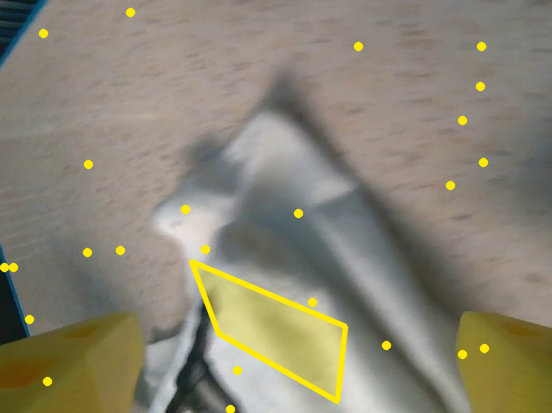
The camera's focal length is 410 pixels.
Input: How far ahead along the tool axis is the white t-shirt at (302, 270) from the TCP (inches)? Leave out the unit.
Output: 2.0
